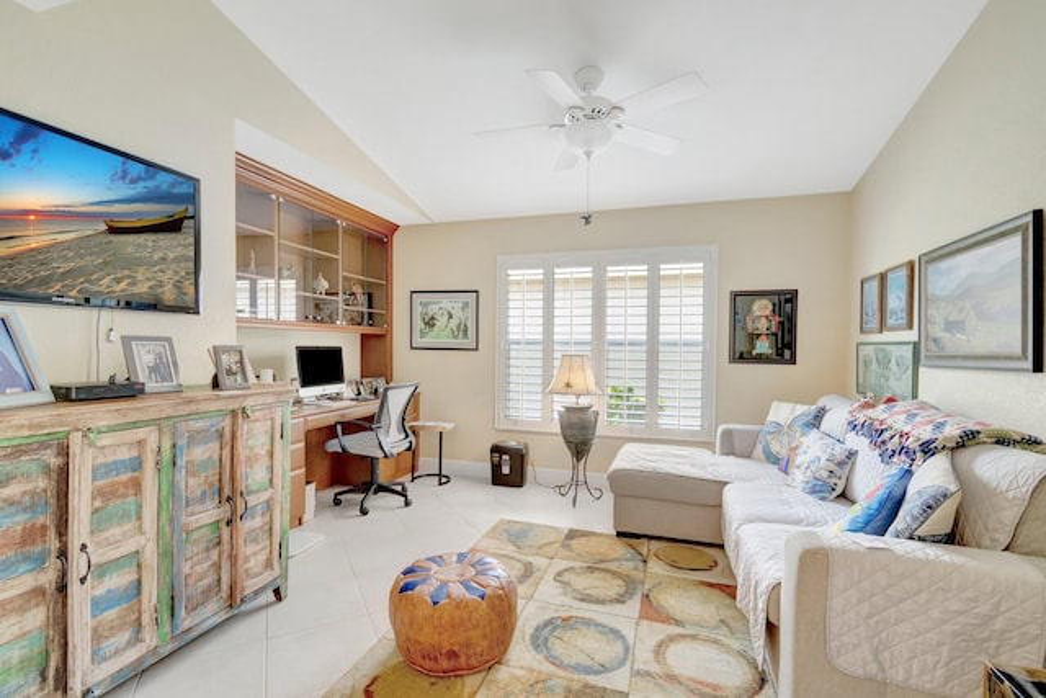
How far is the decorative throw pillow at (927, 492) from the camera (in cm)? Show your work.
Opposite edges: (949, 453), (909, 539)
Physical size ≈ 31.4 cm
Size in pixels = √((949 - 909)² + (539 - 453)²) = 95 px
Focal length ≈ 480 px
Depth = focal length · physical size / size in pixels = 480 · 31.4 / 95 = 158.7 cm
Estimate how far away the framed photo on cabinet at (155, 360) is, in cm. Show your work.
Opposite edges: (125, 364), (178, 364)
Physical size ≈ 23.2 cm
Size in pixels = 178 - 125 = 53 px
Depth = focal length · physical size / size in pixels = 480 · 23.2 / 53 = 210.1 cm
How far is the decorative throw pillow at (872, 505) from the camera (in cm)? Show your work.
Opposite edges: (909, 467), (854, 533)
Physical size ≈ 31.8 cm
Size in pixels = √((909 - 854)² + (533 - 467)²) = 86 px
Depth = focal length · physical size / size in pixels = 480 · 31.8 / 86 = 177.5 cm
